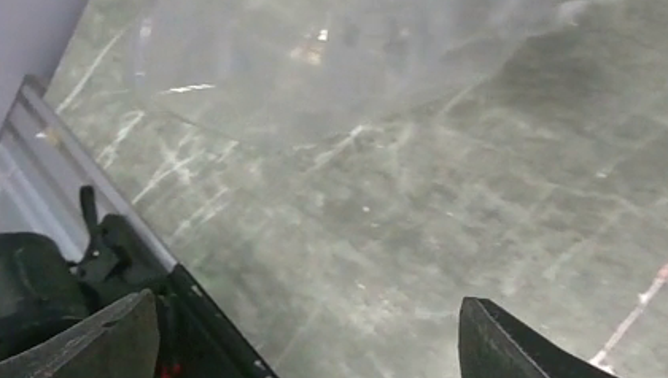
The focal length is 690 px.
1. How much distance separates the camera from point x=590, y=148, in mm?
~329mm
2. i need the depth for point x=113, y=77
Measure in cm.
~56.6cm
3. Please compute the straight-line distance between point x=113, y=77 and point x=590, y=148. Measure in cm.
~39.0cm
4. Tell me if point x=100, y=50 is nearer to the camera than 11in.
No
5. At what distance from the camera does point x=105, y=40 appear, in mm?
~580mm
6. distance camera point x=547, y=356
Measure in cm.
~10.2cm
